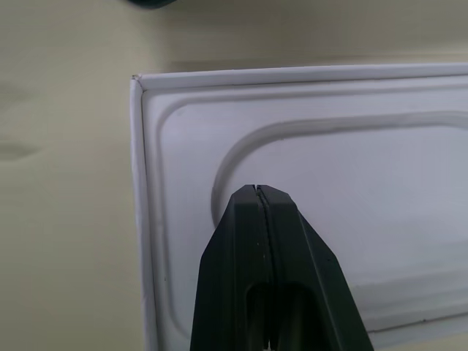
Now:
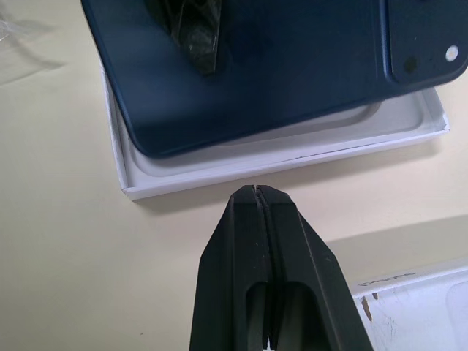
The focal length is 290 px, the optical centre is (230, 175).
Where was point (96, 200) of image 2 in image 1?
out of view
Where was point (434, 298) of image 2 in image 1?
out of view
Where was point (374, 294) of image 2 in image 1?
out of view
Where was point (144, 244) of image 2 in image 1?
out of view
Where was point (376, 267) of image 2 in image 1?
out of view
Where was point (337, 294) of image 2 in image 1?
on the gripper
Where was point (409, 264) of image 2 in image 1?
out of view
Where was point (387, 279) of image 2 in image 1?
out of view
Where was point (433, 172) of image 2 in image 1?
out of view
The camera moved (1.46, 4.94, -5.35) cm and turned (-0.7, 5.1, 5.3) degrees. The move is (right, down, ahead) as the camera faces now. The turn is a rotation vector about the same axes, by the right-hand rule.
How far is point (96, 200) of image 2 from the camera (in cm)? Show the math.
Same point in image 1: out of view, so can't triangulate
Estimated depth ≈ 13.4 cm
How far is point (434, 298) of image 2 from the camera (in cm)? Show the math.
Same point in image 1: out of view, so can't triangulate
Estimated depth ≈ 13.7 cm
